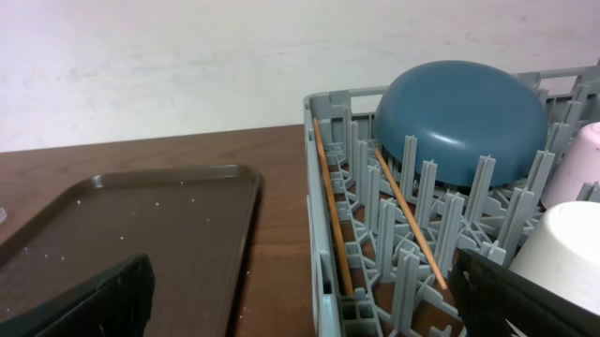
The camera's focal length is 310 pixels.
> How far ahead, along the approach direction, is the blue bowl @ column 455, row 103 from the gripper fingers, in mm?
277
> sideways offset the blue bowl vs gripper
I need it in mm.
179 right
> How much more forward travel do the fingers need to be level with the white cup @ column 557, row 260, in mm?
65
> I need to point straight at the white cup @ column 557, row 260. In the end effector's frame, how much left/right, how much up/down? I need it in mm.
150 right; 50 down
